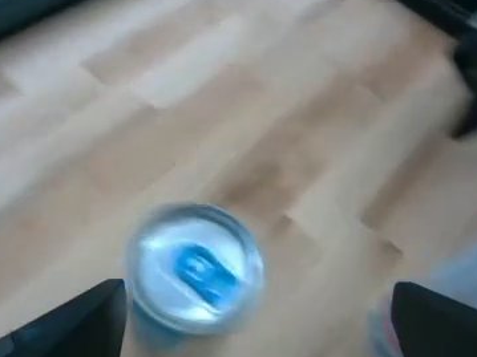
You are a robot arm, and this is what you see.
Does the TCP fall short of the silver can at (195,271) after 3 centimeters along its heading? yes
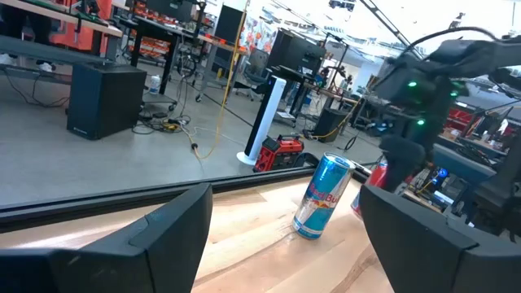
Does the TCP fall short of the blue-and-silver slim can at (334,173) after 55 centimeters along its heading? no
